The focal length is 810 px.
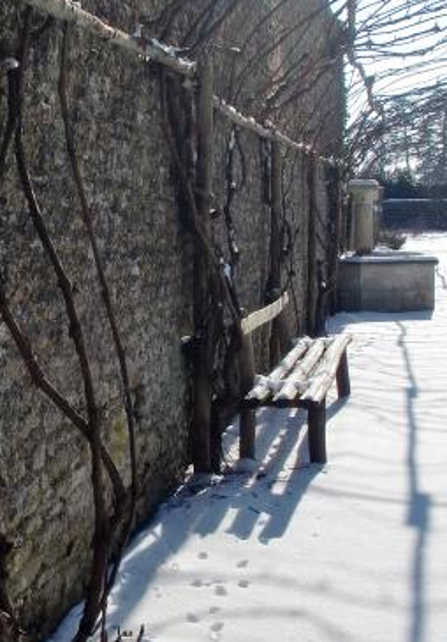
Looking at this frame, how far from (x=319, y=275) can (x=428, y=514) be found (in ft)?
20.9

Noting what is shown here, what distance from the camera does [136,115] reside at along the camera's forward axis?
3530 mm

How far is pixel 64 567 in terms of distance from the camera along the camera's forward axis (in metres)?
2.82

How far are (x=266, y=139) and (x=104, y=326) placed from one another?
142 inches

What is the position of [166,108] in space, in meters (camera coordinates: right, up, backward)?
(-0.28, 1.02, -3.84)

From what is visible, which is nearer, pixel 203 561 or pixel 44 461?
pixel 44 461

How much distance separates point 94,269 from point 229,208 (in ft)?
7.23

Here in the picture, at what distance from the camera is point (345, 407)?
6.04m

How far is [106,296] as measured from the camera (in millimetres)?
2644

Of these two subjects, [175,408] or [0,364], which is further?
[175,408]

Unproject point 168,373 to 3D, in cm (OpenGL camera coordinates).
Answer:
(-28, -26, -405)

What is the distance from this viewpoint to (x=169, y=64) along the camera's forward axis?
3.69 meters

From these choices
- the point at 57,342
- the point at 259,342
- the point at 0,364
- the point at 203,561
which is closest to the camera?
the point at 0,364

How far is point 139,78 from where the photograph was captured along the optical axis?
356 centimetres

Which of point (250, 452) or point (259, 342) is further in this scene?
point (259, 342)

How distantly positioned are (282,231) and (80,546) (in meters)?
4.36

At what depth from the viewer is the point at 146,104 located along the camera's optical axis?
3.67 m

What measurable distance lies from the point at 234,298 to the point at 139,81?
1.44 m

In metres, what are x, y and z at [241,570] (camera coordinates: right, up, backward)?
(0.07, -1.00, -3.28)

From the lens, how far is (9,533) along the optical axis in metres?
2.39

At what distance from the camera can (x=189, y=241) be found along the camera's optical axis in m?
4.30

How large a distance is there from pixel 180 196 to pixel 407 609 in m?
2.21

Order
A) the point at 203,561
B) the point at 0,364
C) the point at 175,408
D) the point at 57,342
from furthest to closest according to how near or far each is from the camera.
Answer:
the point at 175,408 > the point at 203,561 > the point at 57,342 > the point at 0,364
